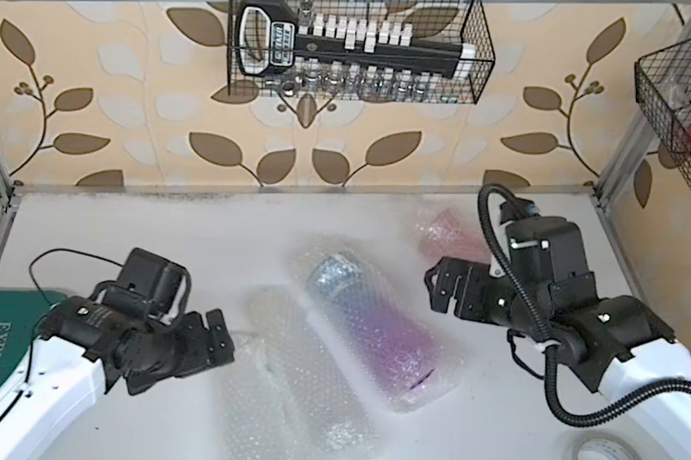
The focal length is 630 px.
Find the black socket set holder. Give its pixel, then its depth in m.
(273, 39), 0.861 m
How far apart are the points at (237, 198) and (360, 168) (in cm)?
24.8
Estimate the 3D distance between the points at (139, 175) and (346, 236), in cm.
43.6
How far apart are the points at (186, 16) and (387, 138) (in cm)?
42.4
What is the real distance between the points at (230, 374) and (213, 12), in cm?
55.3
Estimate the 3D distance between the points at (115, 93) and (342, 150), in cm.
42.6
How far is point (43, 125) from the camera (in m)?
1.160
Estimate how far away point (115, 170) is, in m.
1.231
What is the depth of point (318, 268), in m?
1.001
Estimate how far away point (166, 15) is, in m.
0.988
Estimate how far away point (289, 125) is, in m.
1.151
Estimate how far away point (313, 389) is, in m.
0.875
